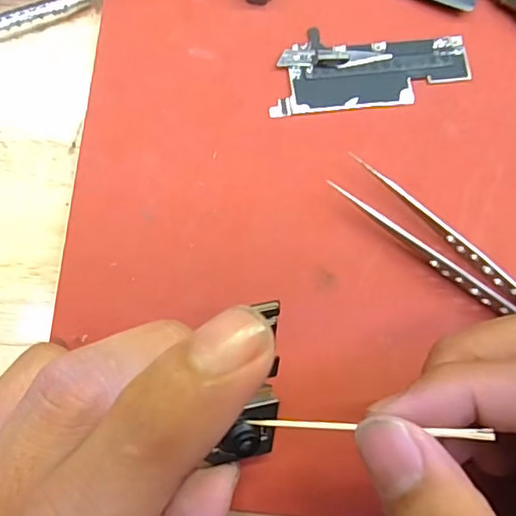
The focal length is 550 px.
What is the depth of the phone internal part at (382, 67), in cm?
19.3
